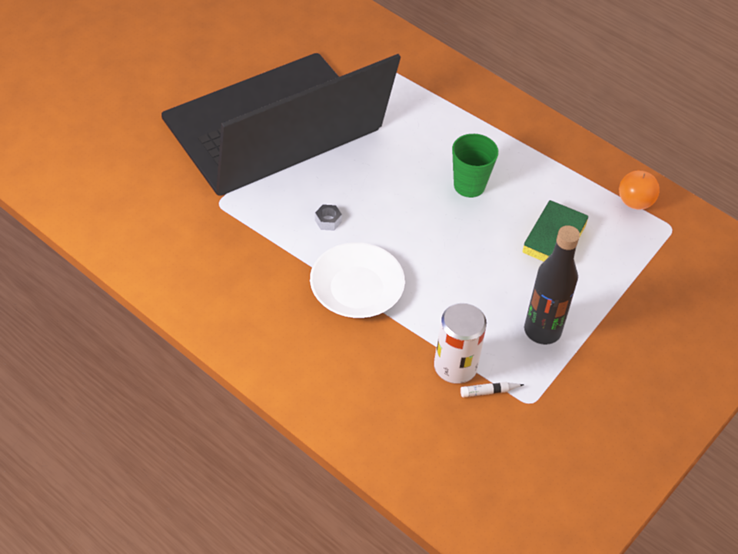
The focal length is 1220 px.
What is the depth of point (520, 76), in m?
3.58
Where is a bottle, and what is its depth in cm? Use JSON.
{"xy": [553, 290], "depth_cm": 177.7}
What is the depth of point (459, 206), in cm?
205.0
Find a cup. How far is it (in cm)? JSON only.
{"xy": [473, 163], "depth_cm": 207.5}
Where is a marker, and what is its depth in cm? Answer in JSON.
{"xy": [488, 388], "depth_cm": 181.4}
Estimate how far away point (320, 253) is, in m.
1.97
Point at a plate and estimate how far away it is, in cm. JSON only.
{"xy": [357, 279], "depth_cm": 194.0}
